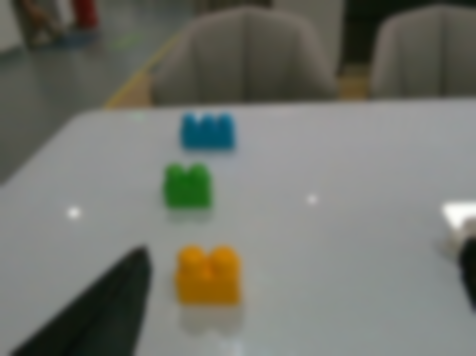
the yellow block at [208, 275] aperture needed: 6.6 centimeters
